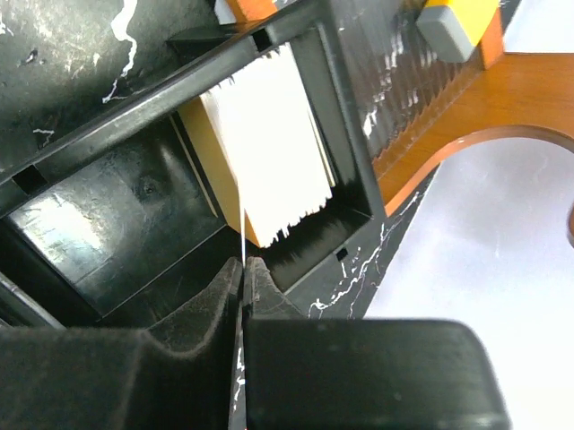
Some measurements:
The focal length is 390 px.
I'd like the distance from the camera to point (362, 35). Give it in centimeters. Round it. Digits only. 26
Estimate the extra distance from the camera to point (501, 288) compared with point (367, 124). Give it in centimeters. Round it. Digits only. 5
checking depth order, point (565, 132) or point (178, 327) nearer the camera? point (178, 327)
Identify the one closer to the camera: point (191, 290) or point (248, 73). point (248, 73)
